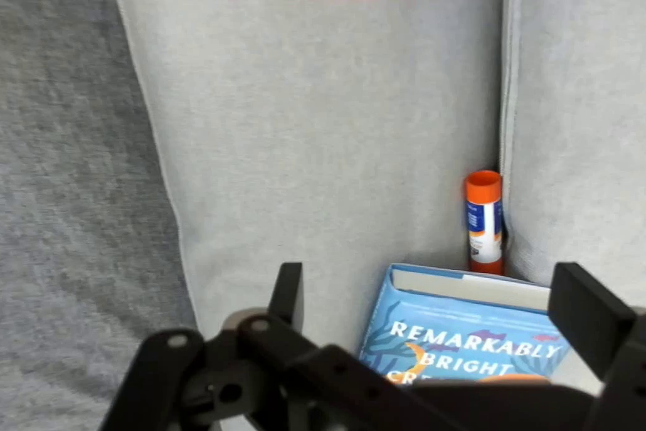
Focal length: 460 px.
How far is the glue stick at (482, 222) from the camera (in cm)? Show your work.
Real size ≈ 2.8 cm
Edge pixels: (467, 223), (502, 222)
Size in the image = √((502 - 467)² + (223 - 222)²) = 35 px
Depth = focal length × real size / size in the image = 460 × 2.8 / 35 = 36.8 cm
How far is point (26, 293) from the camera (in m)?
0.538
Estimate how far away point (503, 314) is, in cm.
35.1
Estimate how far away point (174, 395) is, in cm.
9.0
